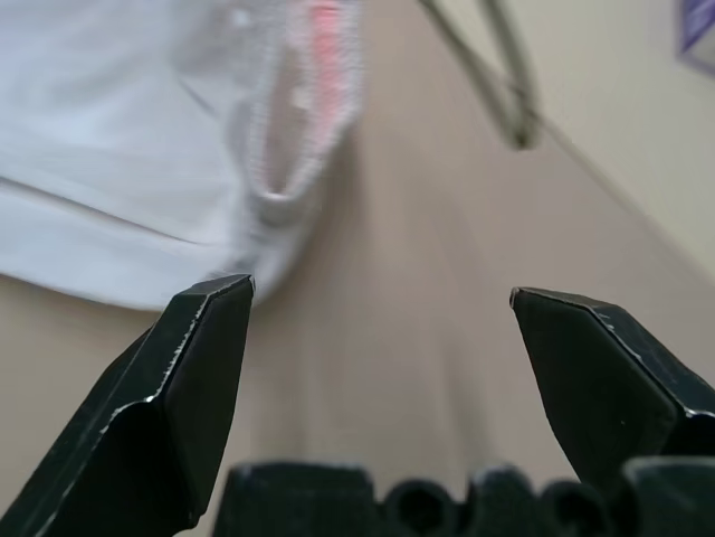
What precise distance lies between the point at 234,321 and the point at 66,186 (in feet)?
0.516

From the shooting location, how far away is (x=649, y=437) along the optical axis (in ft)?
0.199

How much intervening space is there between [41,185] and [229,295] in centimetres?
16.2

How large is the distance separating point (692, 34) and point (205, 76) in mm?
391

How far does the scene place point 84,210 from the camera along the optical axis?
191 millimetres

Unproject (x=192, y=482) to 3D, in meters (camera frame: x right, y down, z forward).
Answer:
(-0.023, 0.031, 0.064)

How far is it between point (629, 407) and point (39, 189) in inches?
8.83

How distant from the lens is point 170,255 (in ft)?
0.623

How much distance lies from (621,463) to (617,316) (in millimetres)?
23

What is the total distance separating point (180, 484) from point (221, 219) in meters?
0.152

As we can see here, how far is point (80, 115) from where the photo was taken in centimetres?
21.5

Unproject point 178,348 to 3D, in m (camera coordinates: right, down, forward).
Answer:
(-0.025, 0.011, 0.064)

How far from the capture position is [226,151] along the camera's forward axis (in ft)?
0.709

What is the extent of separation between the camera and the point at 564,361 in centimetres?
8.1

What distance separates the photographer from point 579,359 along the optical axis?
76mm

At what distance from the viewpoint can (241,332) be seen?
0.094 metres

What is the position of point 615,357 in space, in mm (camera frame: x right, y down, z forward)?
(40, 13, 67)

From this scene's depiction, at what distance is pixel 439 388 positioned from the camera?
180 millimetres
